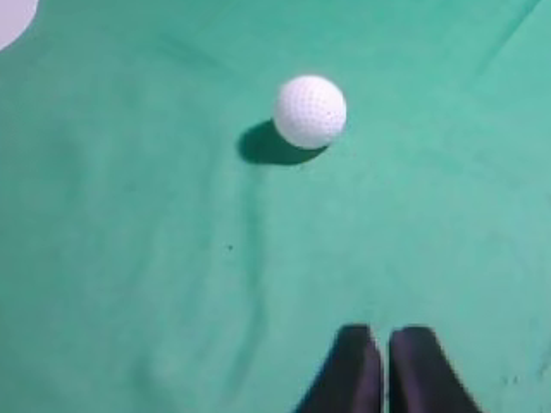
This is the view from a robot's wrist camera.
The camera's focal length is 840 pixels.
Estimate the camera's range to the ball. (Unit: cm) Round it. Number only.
44
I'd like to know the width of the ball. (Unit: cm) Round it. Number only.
4
